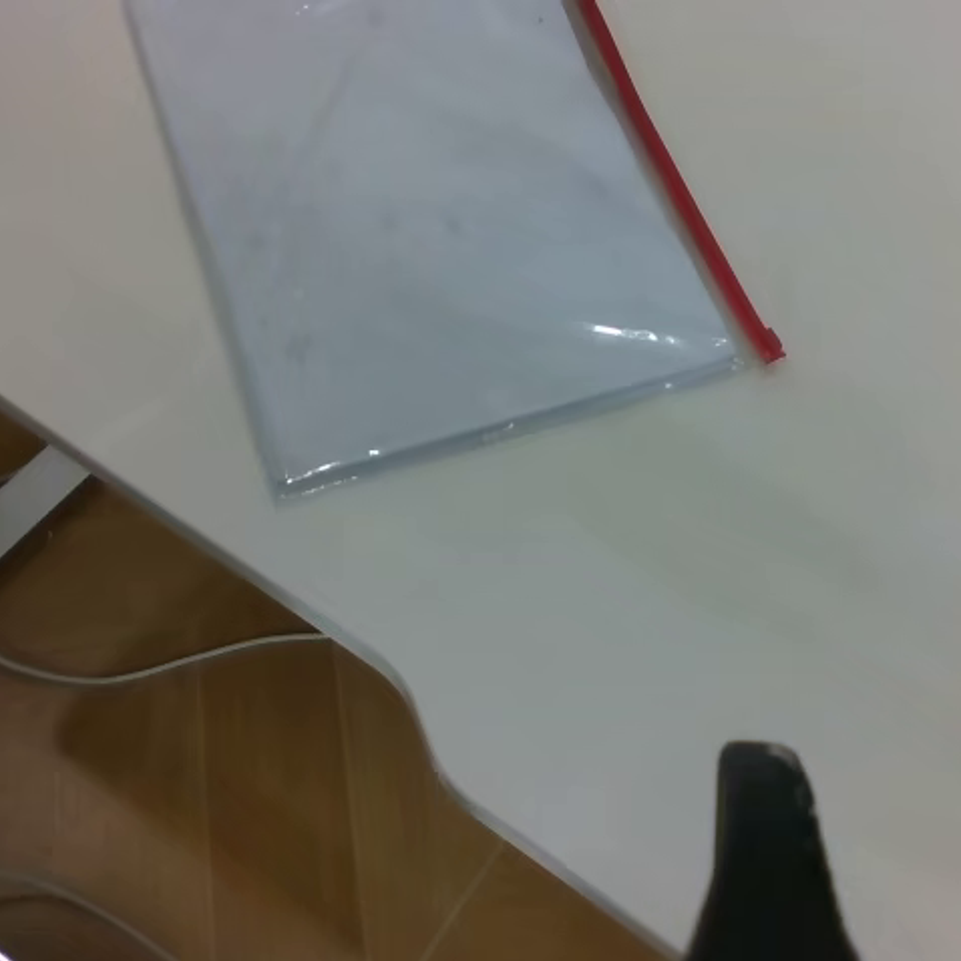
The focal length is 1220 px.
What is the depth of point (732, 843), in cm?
10.3
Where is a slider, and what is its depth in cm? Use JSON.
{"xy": [769, 350], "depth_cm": 56.4}
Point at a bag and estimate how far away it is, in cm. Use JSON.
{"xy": [429, 220], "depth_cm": 58.3}
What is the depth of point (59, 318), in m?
0.541
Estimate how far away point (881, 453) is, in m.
0.546
